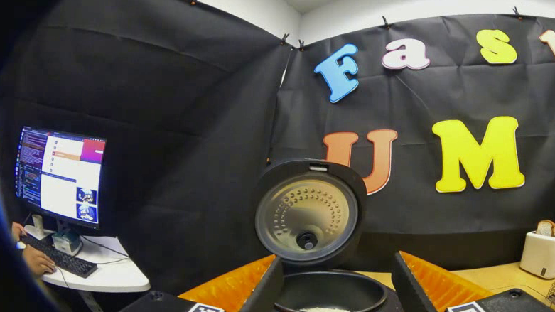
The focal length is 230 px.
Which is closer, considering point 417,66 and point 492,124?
point 492,124

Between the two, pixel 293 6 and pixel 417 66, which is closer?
pixel 417 66

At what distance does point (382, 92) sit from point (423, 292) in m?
0.931

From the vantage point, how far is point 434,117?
65.2 centimetres

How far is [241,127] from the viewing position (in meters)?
1.038

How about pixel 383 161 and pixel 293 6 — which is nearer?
pixel 383 161

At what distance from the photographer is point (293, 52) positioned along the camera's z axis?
50.21 inches

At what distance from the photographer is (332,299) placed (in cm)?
31.7

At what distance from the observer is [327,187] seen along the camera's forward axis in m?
0.377

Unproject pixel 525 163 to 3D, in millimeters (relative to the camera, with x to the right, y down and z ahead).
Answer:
(780, 20, 387)

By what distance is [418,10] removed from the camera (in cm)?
110.7

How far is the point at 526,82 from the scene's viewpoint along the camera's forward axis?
1.281 ft

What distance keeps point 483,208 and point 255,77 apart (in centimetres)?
119.6

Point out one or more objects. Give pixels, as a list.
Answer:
- white toaster (547, 252)

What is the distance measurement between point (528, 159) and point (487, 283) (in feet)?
1.606

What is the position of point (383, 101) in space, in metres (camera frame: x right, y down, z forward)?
(0.424, -0.264, 0.827)

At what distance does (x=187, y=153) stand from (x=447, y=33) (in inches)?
50.75

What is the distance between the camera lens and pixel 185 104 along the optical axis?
88.1cm
